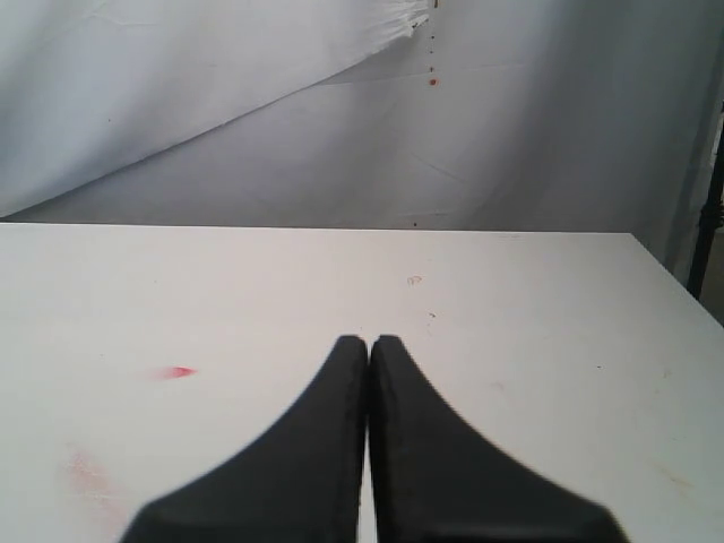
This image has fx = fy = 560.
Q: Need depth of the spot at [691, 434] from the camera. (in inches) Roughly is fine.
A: Somewhere near 15 inches.
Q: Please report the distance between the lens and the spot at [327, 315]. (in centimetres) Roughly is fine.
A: Somewhere near 53 centimetres.
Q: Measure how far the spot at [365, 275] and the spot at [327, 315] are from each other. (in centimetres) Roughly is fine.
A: approx 9 centimetres
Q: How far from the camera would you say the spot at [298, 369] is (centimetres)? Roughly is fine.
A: That's 45 centimetres.
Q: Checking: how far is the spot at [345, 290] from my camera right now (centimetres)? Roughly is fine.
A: The camera is 57 centimetres from the spot at [345, 290].
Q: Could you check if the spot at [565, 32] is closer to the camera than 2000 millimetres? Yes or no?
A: yes
